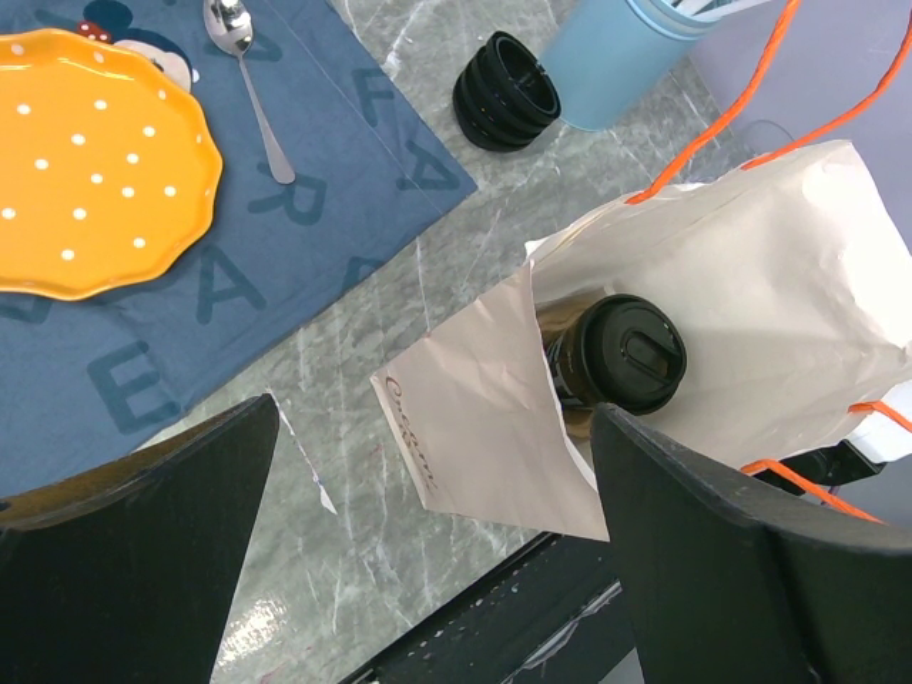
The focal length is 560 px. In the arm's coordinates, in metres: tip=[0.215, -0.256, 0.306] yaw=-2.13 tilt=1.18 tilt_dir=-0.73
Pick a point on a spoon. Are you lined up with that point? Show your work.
Spoon: pixel (230, 24)
Going straight down, the gripper lands at: (299, 464)
Offset right in the image ≈ -0.086 m
Offset up in the image ≈ 0.340 m
Image right, in the arm's axes = (cos(yaw), sin(yaw)) = (cos(-2.13), sin(-2.13)) = (-0.531, -0.848)
Image up, in the arm's axes = (-sin(yaw), cos(yaw)) = (0.848, -0.531)
Move = offset right × image right + offset up × image up = -0.086 × (-0.531, -0.848) + 0.340 × (0.848, -0.531) = (0.334, -0.108) m
New position = tip + move = (0.215, -0.256) + (0.334, -0.108) = (0.549, -0.364) m
Distance to move = √(0.334² + (-0.108)²) = 0.351 m
Lined up (within 0.02 m)? 0.351 ≥ 0.02, so no
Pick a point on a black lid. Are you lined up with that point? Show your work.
Black lid: pixel (634, 356)
Going straight down, the gripper lands at: (299, 464)
Offset right in the image ≈ 0.209 m
Offset up in the image ≈ 0.074 m
Image right, in the arm's axes = (cos(yaw), sin(yaw)) = (cos(-2.13), sin(-2.13)) = (-0.531, -0.848)
Image up, in the arm's axes = (-sin(yaw), cos(yaw)) = (0.848, -0.531)
Move = offset right × image right + offset up × image up = 0.209 × (-0.531, -0.848) + 0.074 × (0.848, -0.531) = (-0.048, -0.217) m
New position = tip + move = (0.215, -0.256) + (-0.048, -0.217) = (0.167, -0.473) m
Distance to move = √((-0.048)² + (-0.217)²) = 0.222 m
Lined up (within 0.02 m)? 0.222 ≥ 0.02, so no
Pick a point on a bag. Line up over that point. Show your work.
Bag: pixel (777, 264)
Going straight down, the gripper lands at: (299, 464)
Offset right in the image ≈ 0.246 m
Offset up in the image ≈ 0.115 m
Image right, in the arm's axes = (cos(yaw), sin(yaw)) = (cos(-2.13), sin(-2.13)) = (-0.531, -0.848)
Image up, in the arm's axes = (-sin(yaw), cos(yaw)) = (0.848, -0.531)
Move = offset right × image right + offset up × image up = 0.246 × (-0.531, -0.848) + 0.115 × (0.848, -0.531) = (-0.033, -0.270) m
New position = tip + move = (0.215, -0.256) + (-0.033, -0.270) = (0.182, -0.526) m
Distance to move = √((-0.033)² + (-0.270)²) = 0.272 m
Already lined up (within 0.02 m)? 0.272 ≥ 0.02, so no
